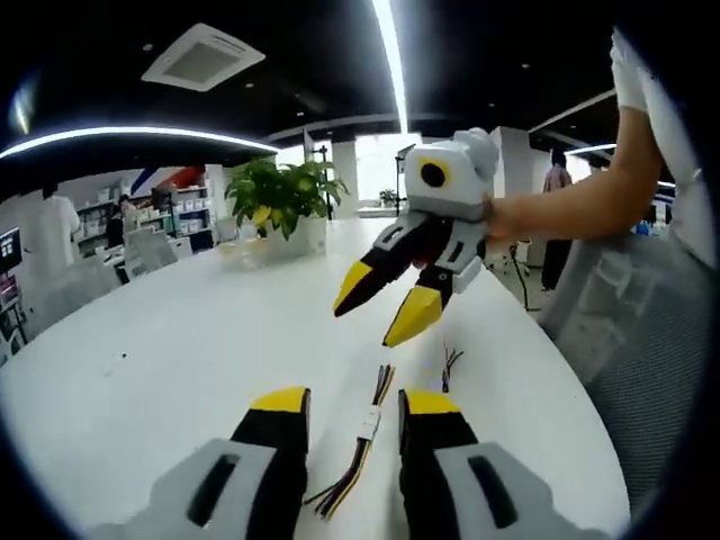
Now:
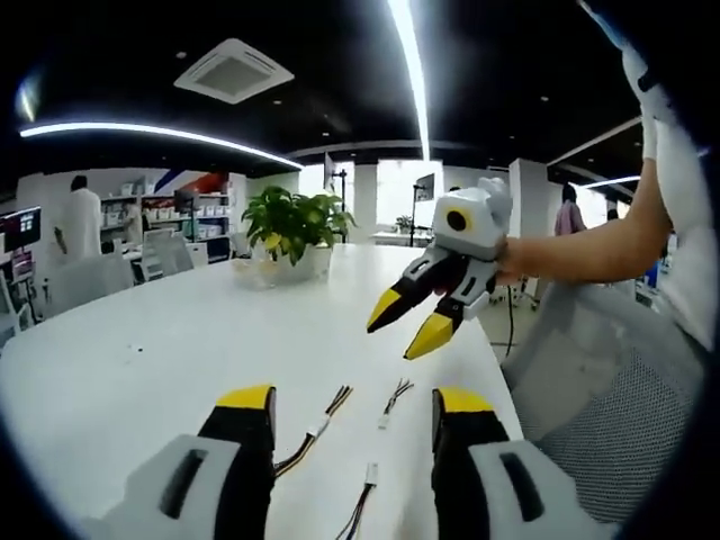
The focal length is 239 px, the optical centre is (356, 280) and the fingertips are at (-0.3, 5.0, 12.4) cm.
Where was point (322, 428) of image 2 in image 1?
[374, 425]
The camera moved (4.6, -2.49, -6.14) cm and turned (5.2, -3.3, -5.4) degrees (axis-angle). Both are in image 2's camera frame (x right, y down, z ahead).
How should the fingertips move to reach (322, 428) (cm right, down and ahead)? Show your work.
In image 1: (374, 425)
Lens distortion: too large to triangulate
Depth ≈ 21.1 cm
Right of the camera ≈ -3.5 cm
Down from the camera ≈ 15.3 cm
Offset = (right, down, depth) - fingertips = (-3.5, 15.3, 21.1) - (-0.3, 5.0, 12.4) = (-3.2, 10.3, 8.7) cm
Would the fingertips close on that exact spot? no
